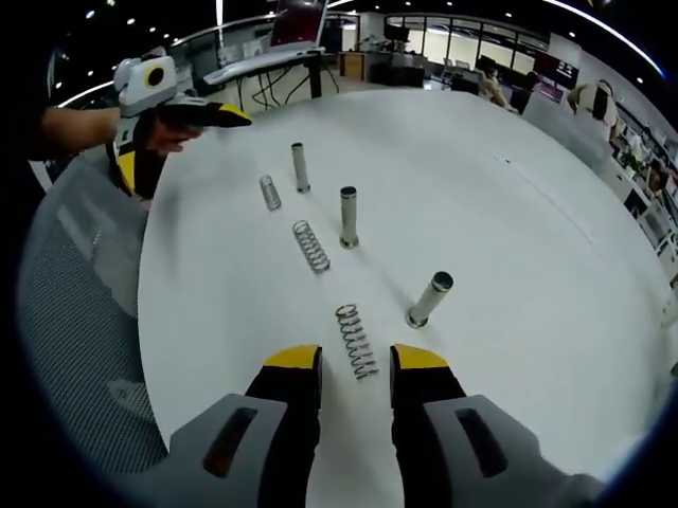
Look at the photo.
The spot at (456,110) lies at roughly 49.2 centimeters from the camera.
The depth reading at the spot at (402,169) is 26.4 centimeters.
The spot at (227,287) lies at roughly 16.2 centimeters from the camera.
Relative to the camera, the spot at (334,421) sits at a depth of 10.4 centimeters.
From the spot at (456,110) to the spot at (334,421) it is 70.6 centimeters.
